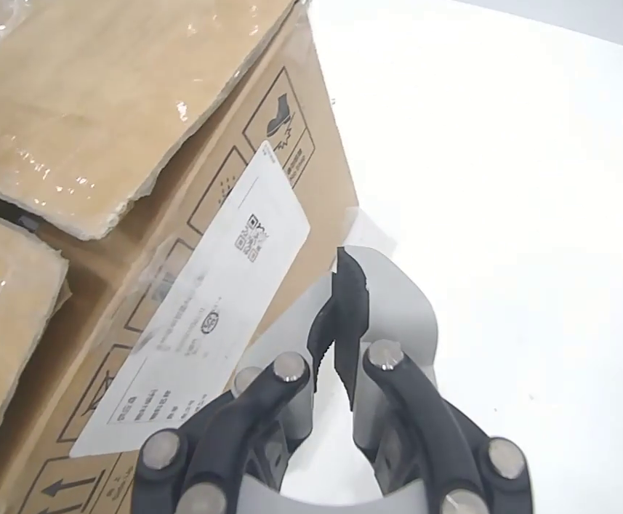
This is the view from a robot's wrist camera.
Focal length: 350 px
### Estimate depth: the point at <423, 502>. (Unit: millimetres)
Around 58 mm

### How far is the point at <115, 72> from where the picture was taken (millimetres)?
Around 140 mm

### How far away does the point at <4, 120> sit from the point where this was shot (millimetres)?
Around 146 mm

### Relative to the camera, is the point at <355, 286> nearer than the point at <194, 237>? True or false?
True

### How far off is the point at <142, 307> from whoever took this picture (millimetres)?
Around 115 mm

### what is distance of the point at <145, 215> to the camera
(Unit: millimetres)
Around 113 mm

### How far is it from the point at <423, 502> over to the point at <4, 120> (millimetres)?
Around 196 mm

